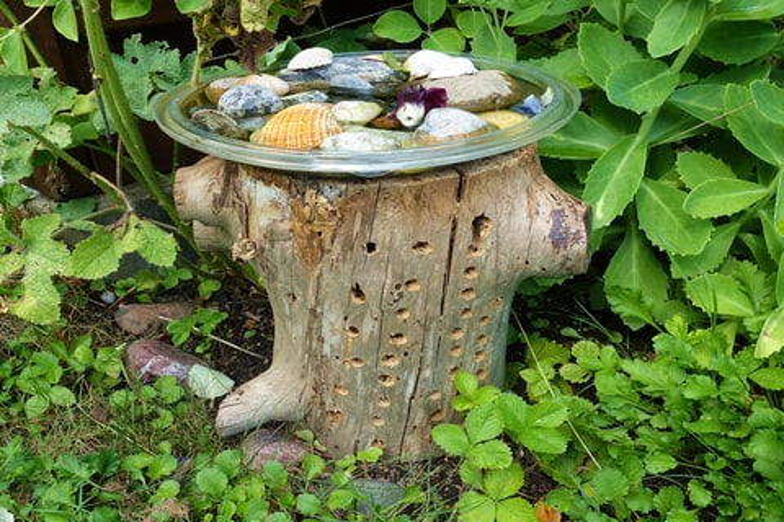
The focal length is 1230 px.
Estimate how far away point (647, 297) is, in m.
1.10
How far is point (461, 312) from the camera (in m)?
0.96
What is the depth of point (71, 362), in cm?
110.7
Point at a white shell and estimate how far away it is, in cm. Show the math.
Pixel: (356, 111)
Edge pixels: (332, 111), (383, 110)
Apparent size = sqrt((383 - 332)^2 + (111 - 110)^2) = 51 px
Physical size ≈ 3.8 cm
Distance from the camera = focal length * physical size / apparent size = 1230 * 3.8 / 51 = 91.6 cm
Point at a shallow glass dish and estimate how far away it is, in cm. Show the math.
Pixel: (383, 159)
Edge pixels: (173, 139), (575, 110)
Apparent size = sqrt((575 - 173)^2 + (139 - 110)^2) = 403 px
Physical size ≈ 28.5 cm
Distance from the camera = focal length * physical size / apparent size = 1230 * 28.5 / 403 = 87.0 cm
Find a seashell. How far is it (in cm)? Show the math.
Pixel: (298, 128)
Edge pixels: (250, 137), (335, 119)
Apparent size = sqrt((335 - 250)^2 + (137 - 119)^2) = 87 px
Physical size ≈ 6.3 cm
Distance from the camera = focal length * physical size / apparent size = 1230 * 6.3 / 87 = 89.1 cm
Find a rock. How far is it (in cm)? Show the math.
Pixel: (481, 90)
Edge pixels: (425, 87), (526, 93)
Apparent size = sqrt((526 - 425)^2 + (93 - 87)^2) = 101 px
Physical size ≈ 7.8 cm
Distance from the camera = focal length * physical size / apparent size = 1230 * 7.8 / 101 = 95.0 cm
